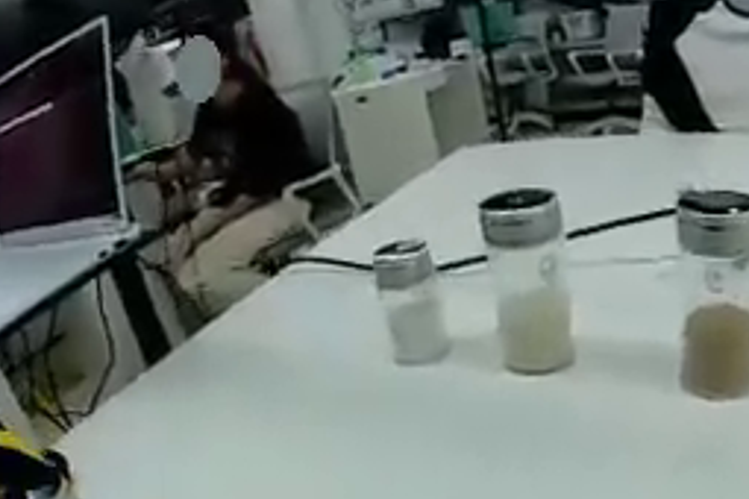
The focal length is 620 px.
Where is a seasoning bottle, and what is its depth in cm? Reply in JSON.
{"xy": [521, 221], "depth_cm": 39.3}
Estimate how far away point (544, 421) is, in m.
0.390
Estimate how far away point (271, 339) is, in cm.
59.4
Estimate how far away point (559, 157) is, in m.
0.997
